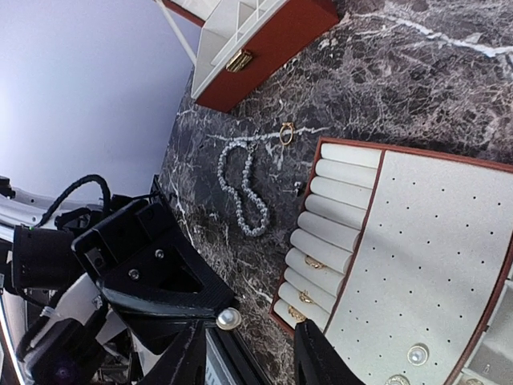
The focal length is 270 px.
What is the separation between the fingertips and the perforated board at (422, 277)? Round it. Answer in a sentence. The gap is 10 centimetres.
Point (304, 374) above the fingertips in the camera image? No.
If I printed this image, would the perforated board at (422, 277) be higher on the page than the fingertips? Yes.
